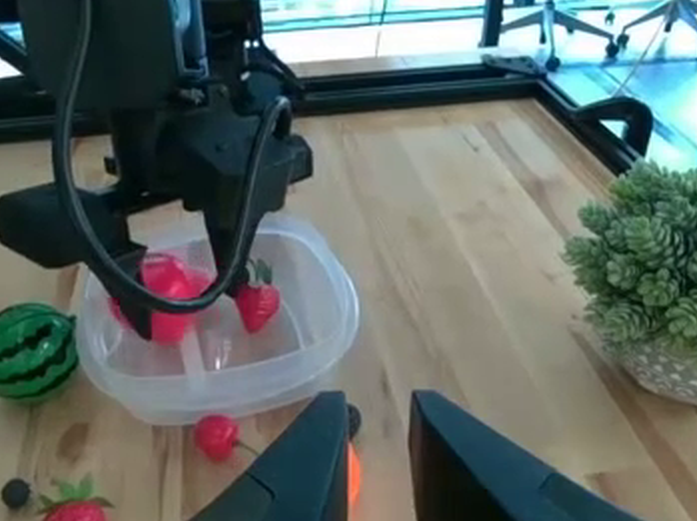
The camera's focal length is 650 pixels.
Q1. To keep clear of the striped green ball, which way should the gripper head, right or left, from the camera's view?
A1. Right.

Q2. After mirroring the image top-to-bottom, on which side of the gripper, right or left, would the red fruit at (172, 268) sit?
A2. Left.

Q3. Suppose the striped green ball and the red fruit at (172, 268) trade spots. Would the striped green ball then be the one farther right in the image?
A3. Yes.

